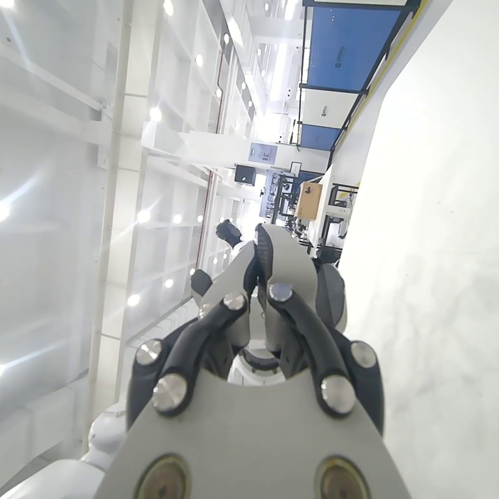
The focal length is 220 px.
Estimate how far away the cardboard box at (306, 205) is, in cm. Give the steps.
Actual size ≈ 28.1 cm
Edge pixels: (304, 219), (312, 182)
Size in the image = √((312 − 304)² + (219 − 182)²) = 38 px
Distance from the camera = focal length × actual size / size in the image = 220 × 28.1 / 38 = 162.7 cm
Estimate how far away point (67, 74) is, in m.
2.760
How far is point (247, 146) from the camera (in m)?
4.290
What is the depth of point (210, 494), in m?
0.047
